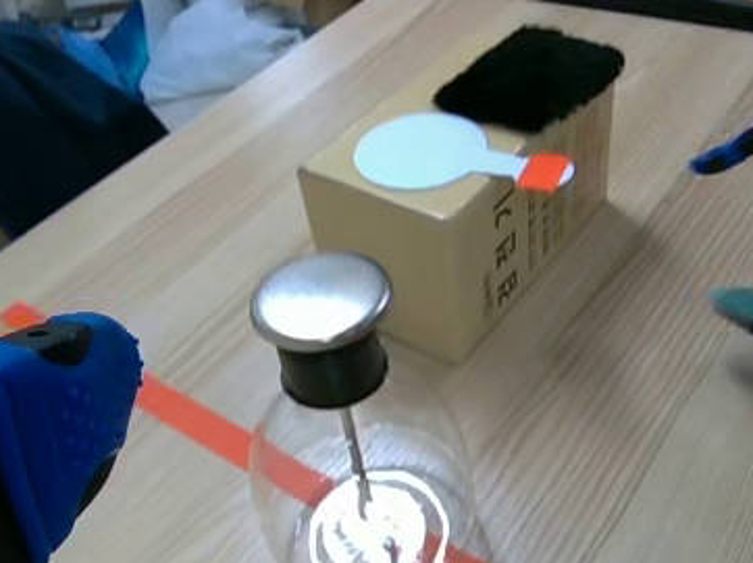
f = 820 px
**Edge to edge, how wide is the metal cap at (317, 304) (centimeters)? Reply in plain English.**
The width across the metal cap at (317, 304) works out to 4.7 centimeters.

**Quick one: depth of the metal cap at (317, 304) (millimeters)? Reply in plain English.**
The metal cap at (317, 304) is at a depth of 274 millimeters.

